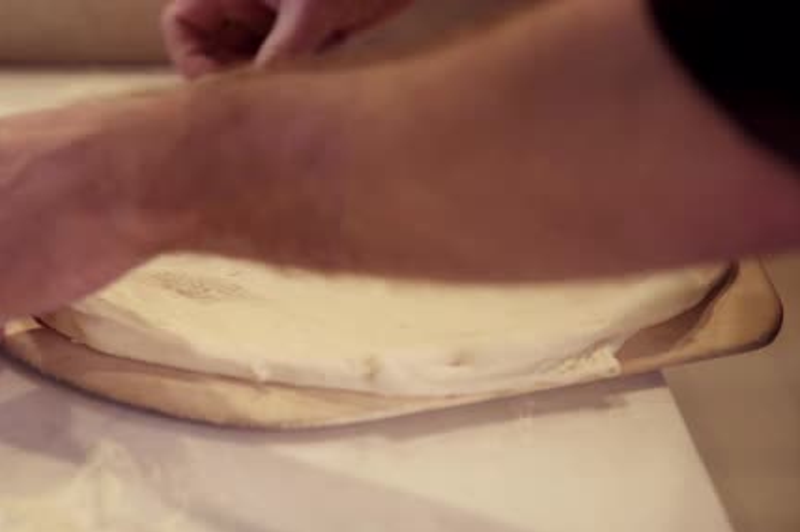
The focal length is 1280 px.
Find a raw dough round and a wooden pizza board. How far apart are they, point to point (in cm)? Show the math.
Raw dough round: at (374, 327), depth ≈ 56.9 cm
Wooden pizza board: at (318, 406), depth ≈ 53.5 cm
Offset in the image plane ≈ 4.2 cm
Depth offset = 56.9 - 53.5 = 3.4 cm
Total distance = sqrt(offset in the image plane^2 + depth offset^2) = sqrt(4.2^2 + 3.4^2) = 5.4 cm
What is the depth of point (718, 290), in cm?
58.6
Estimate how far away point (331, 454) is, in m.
0.526
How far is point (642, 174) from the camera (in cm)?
37.3
